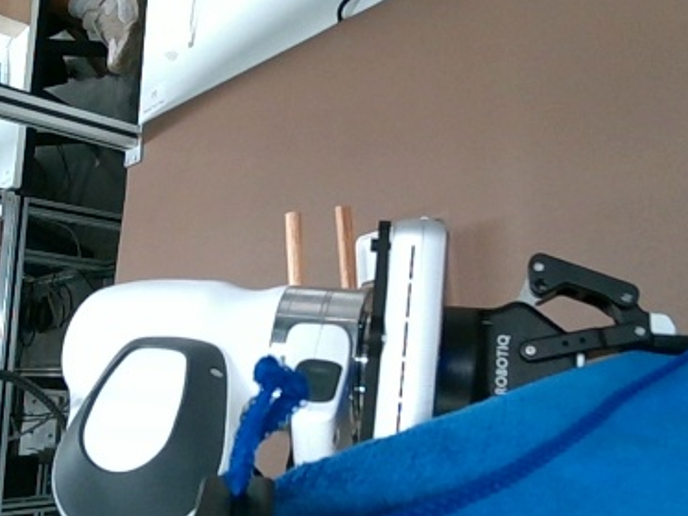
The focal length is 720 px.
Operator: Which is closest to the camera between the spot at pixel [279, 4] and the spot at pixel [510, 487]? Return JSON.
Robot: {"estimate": "spot at pixel [510, 487]"}
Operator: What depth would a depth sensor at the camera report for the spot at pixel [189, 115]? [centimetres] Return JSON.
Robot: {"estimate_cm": 112.2}
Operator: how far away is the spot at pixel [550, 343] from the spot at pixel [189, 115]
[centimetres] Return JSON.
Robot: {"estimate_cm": 88.9}
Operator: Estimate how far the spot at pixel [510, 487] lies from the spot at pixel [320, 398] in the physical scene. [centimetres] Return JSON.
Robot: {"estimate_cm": 15.8}
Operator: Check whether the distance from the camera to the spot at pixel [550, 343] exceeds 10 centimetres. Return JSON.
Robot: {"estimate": true}
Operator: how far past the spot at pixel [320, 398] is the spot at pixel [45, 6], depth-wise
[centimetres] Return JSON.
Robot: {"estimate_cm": 157.7}
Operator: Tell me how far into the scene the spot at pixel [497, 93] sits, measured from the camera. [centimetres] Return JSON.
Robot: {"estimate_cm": 70.5}
